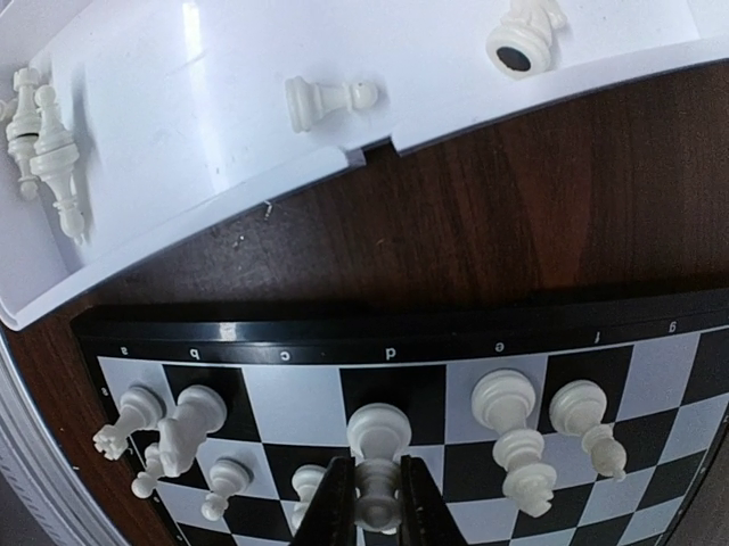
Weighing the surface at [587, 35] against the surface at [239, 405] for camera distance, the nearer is the surface at [587, 35].
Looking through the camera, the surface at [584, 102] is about 10.0 cm away.
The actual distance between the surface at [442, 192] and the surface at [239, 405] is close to 9.4 cm.
